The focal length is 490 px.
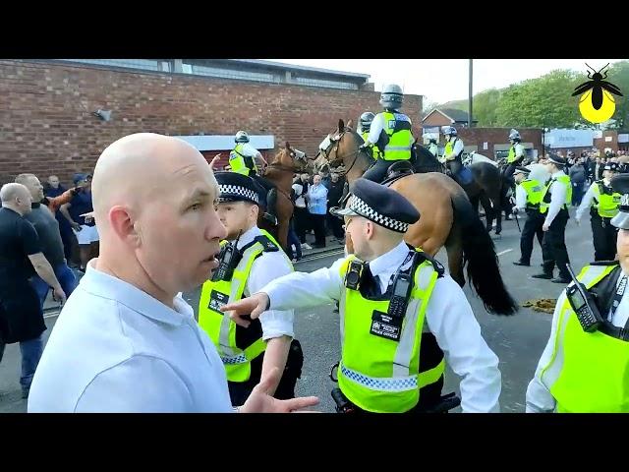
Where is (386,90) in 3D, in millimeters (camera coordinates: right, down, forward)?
(843, -1691, 5734)

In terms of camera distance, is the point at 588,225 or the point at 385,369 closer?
the point at 385,369

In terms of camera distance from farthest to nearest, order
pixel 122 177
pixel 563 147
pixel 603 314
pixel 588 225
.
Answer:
pixel 563 147 → pixel 588 225 → pixel 603 314 → pixel 122 177

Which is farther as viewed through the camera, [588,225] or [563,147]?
[563,147]

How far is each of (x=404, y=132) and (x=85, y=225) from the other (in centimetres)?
447

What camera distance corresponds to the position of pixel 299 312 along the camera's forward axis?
20.1 ft

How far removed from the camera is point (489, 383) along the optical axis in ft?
5.57

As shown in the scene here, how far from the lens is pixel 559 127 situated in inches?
563

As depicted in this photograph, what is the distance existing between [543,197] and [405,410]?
20.9ft

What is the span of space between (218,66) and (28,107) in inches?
174

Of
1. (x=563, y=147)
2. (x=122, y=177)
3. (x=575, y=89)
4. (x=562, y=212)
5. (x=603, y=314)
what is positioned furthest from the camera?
(x=563, y=147)

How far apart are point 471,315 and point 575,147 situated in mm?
17147

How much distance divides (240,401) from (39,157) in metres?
8.50

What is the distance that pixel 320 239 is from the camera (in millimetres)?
10469

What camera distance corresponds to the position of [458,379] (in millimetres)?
4086

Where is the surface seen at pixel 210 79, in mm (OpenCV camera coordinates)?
(-2414, -3649, 11445)

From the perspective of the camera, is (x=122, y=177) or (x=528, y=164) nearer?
(x=122, y=177)

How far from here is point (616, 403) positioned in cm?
168

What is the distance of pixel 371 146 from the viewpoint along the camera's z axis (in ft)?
19.2

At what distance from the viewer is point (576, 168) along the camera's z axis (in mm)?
15680

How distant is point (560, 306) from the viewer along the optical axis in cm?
189

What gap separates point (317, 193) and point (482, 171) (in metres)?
3.93

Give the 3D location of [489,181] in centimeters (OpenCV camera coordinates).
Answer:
(407, -126, 1140)
